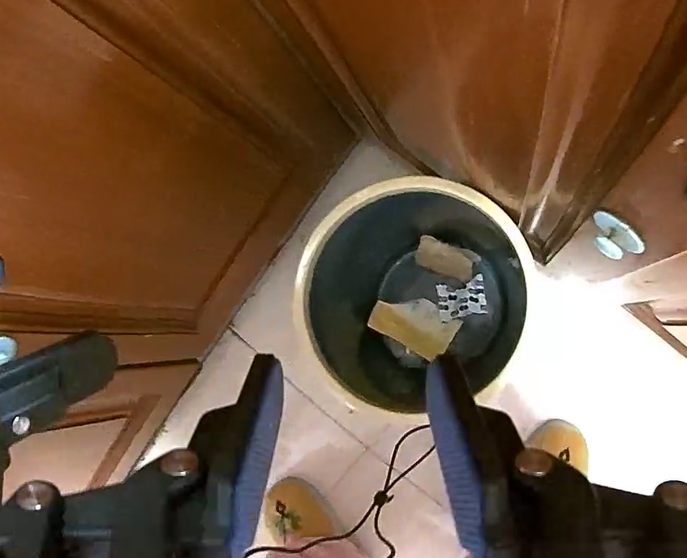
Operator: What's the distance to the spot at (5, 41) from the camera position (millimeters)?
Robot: I'd estimate 221 mm.
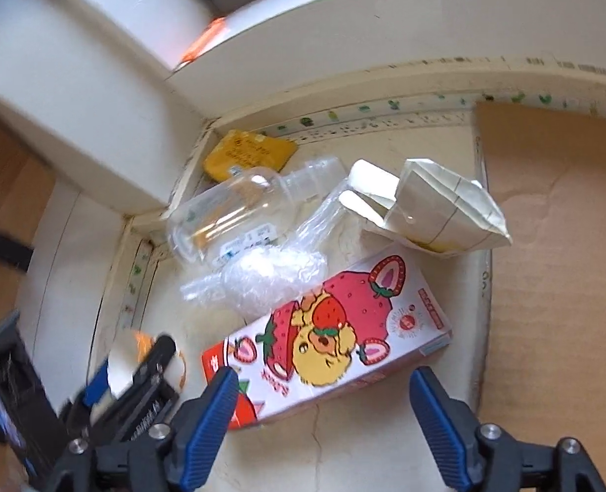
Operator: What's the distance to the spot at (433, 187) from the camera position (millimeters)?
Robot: I'd estimate 96 mm.
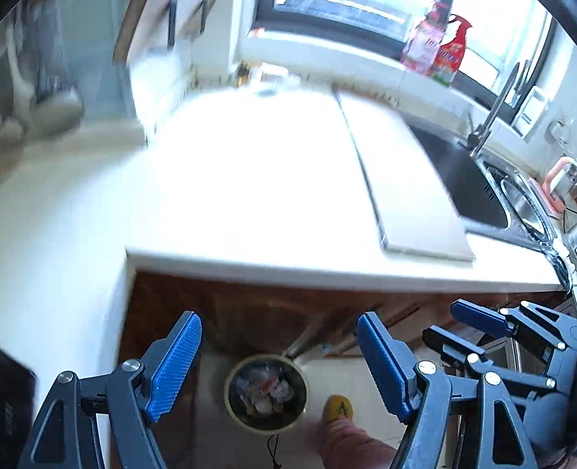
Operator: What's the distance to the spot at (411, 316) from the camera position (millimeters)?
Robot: I'd estimate 432 mm.
